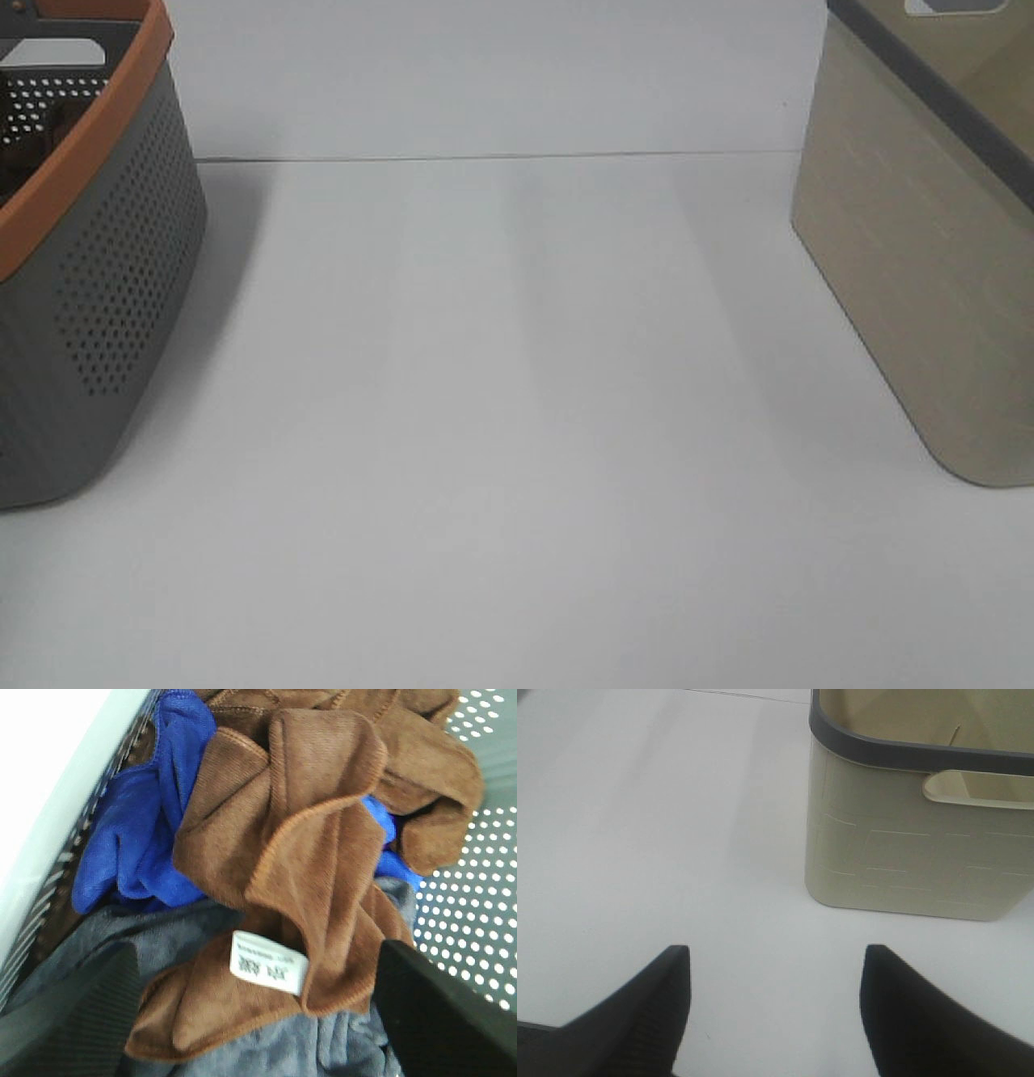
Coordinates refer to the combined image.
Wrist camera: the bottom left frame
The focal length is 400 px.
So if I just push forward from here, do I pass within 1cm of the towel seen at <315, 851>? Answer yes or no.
No
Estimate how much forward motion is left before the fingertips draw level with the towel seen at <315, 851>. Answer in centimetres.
About 8.8cm along the axis.
